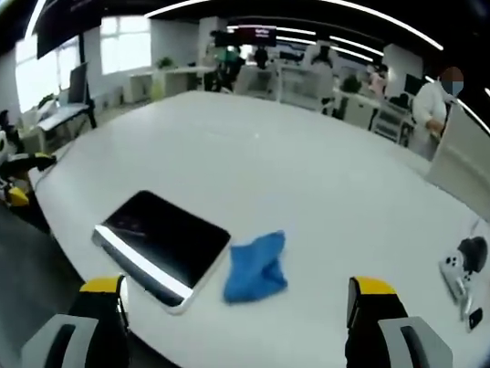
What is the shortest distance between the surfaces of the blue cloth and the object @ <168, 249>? 12 mm
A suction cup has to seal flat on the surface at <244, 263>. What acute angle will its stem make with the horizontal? 66°
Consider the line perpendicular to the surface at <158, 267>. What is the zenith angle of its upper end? 0°
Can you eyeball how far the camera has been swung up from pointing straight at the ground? 52°
